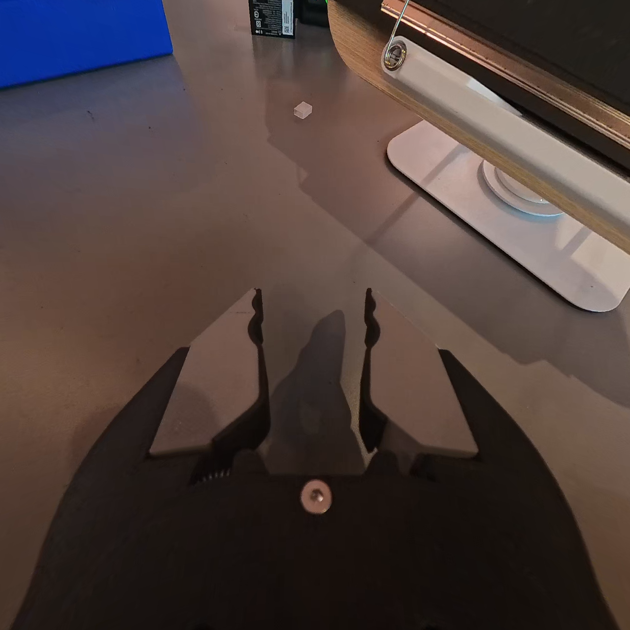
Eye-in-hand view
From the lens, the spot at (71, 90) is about 24.0 cm away.
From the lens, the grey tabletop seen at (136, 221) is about 19.3 cm away.
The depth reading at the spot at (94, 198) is 19.7 cm.
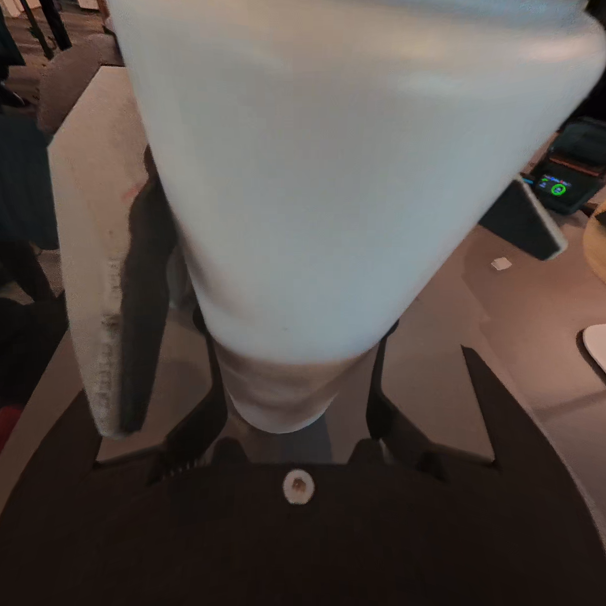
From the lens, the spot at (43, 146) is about 21.3 cm away.
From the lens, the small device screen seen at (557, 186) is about 35.7 cm away.
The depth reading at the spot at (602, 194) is 42.2 cm.
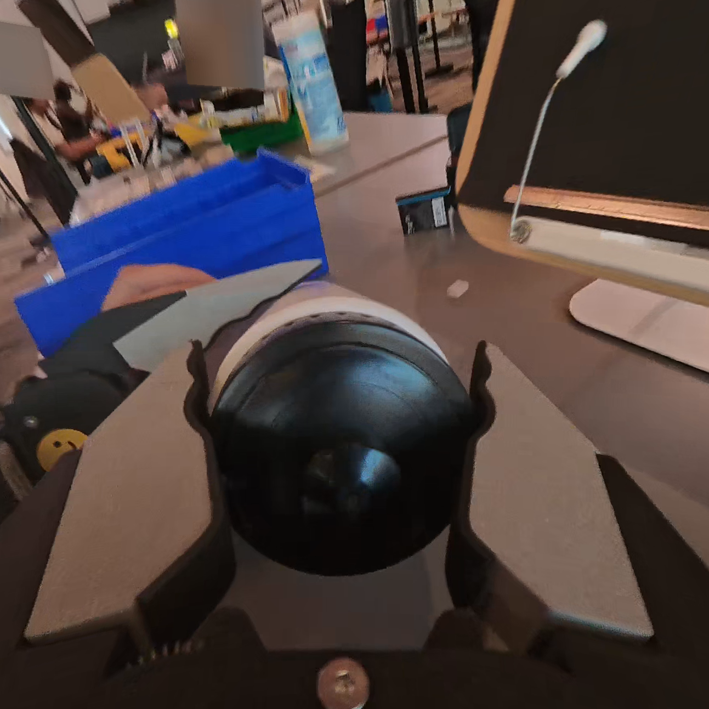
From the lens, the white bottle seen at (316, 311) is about 10.0 cm away.
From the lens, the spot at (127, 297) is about 26.4 cm away.
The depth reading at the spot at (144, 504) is 7.3 cm.
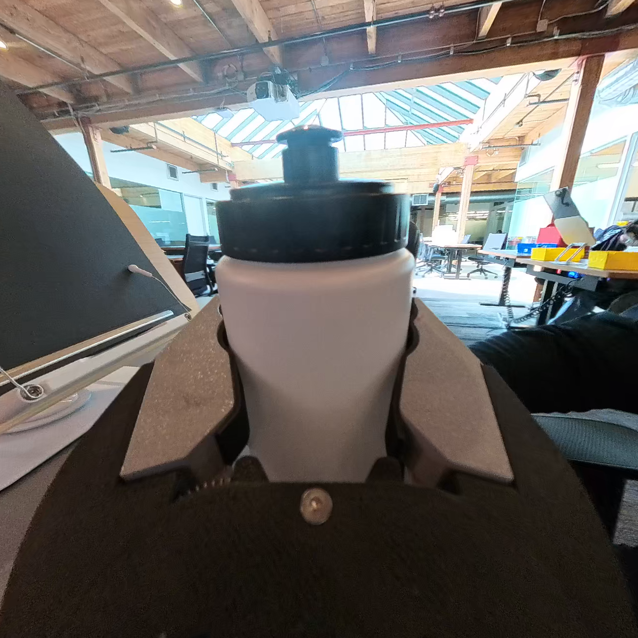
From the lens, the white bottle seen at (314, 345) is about 7.4 cm away.
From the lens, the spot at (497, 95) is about 493.2 cm away.
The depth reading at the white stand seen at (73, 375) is 21.1 cm.
